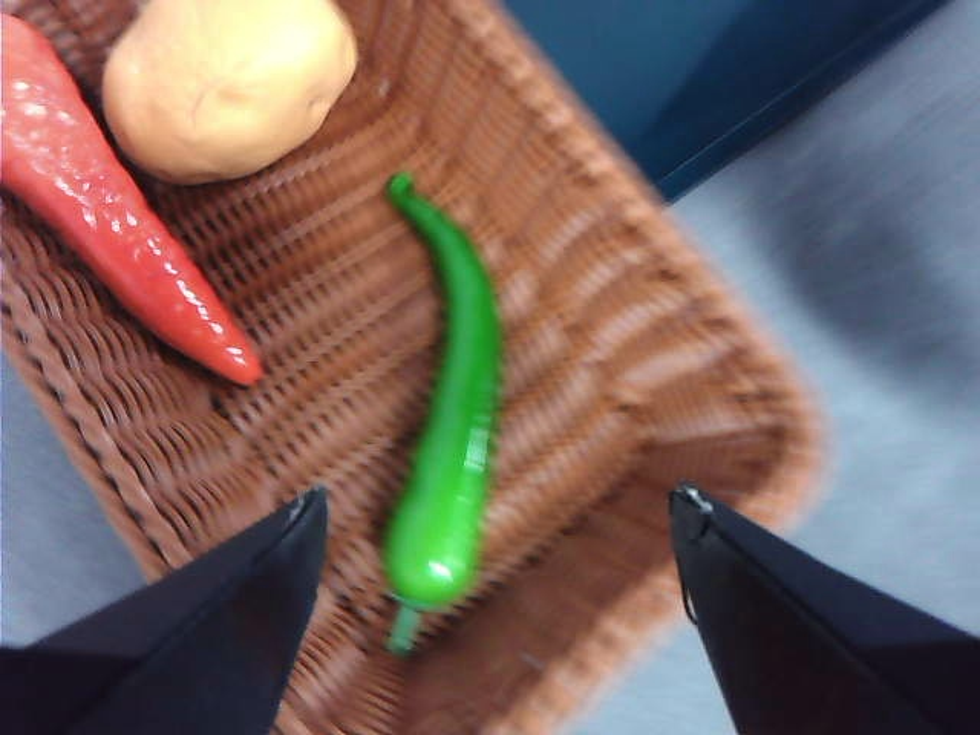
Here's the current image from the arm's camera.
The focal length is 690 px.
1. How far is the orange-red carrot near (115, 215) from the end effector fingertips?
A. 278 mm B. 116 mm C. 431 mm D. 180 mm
D.
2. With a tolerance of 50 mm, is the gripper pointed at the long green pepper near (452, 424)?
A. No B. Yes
B.
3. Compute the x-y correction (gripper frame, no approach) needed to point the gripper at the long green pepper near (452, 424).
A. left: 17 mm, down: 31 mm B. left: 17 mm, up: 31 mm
A.
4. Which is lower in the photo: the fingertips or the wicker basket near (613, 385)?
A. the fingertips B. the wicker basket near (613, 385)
A.
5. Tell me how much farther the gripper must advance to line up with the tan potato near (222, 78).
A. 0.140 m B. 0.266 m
A.
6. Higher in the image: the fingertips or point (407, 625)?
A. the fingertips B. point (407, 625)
A.
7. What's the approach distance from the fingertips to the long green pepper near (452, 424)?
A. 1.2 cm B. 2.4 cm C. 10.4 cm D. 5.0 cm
C.
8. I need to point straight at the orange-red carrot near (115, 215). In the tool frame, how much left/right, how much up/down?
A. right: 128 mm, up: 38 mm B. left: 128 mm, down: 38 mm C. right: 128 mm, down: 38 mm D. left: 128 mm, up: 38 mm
D.
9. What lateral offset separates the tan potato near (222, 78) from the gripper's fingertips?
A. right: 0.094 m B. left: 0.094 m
B.
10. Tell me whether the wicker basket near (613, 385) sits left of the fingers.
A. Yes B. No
B.
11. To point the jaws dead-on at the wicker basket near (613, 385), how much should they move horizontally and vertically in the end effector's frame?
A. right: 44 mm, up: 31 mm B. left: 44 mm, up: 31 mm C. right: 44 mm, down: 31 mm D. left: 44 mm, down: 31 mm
C.
